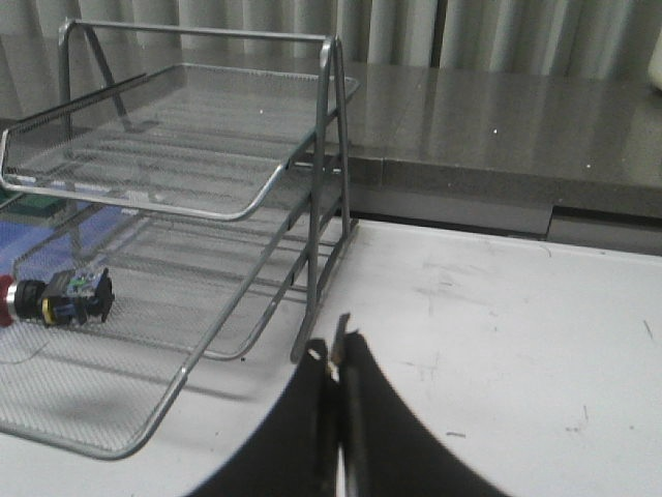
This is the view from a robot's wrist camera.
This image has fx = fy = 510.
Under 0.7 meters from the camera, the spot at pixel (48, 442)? yes
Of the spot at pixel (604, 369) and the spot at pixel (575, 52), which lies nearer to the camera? That would be the spot at pixel (604, 369).
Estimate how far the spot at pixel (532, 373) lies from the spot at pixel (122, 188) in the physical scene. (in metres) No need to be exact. Somewhere around 0.40 meters.
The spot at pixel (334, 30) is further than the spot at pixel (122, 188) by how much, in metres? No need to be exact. Estimated 0.83 meters.
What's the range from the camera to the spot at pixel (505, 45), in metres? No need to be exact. About 1.18 meters from the camera.
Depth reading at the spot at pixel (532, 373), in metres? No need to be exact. The depth is 0.47 meters.
